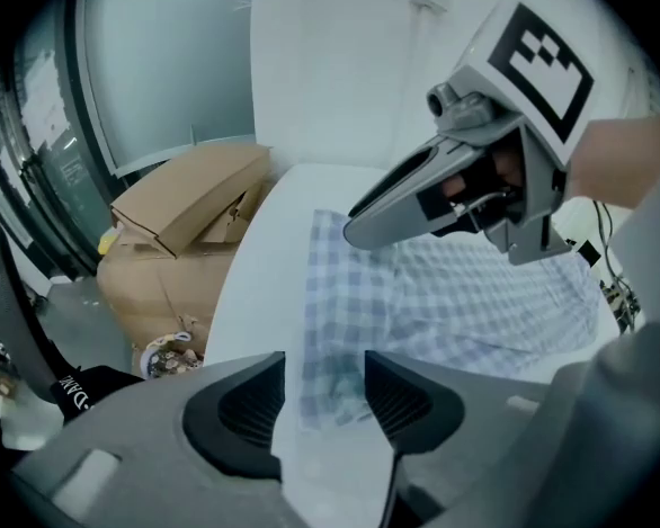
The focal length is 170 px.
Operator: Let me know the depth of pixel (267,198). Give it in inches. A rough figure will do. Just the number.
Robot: 11
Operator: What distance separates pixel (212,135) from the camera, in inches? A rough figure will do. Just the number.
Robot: 21
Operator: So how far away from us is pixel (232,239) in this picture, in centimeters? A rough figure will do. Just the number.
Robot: 24
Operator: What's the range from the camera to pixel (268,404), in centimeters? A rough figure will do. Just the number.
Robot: 7
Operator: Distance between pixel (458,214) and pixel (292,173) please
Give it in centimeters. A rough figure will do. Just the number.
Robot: 35
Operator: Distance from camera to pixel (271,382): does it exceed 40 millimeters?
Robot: yes
